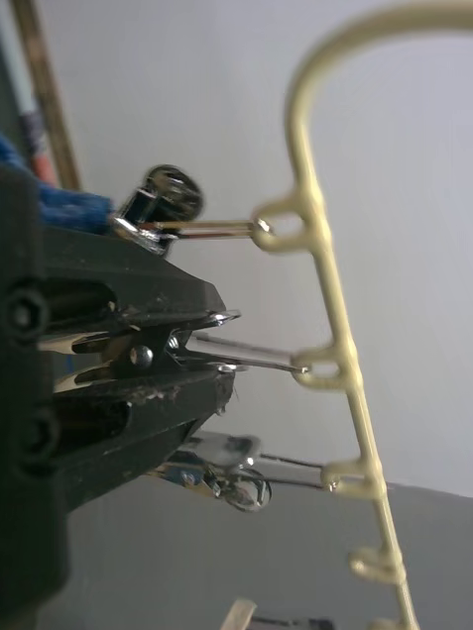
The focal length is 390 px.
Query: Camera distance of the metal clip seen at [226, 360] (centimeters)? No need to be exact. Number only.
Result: 10
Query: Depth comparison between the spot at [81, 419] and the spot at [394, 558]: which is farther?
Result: spot at [394, 558]
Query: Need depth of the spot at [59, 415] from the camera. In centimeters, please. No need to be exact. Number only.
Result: 7
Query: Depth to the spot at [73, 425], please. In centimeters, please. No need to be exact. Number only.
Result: 7
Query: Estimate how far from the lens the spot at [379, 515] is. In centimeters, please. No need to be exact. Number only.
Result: 15
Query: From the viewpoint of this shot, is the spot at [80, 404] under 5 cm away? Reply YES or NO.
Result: NO
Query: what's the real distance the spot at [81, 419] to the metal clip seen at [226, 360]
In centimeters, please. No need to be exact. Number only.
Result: 4
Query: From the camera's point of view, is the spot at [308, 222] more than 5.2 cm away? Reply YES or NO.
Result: YES
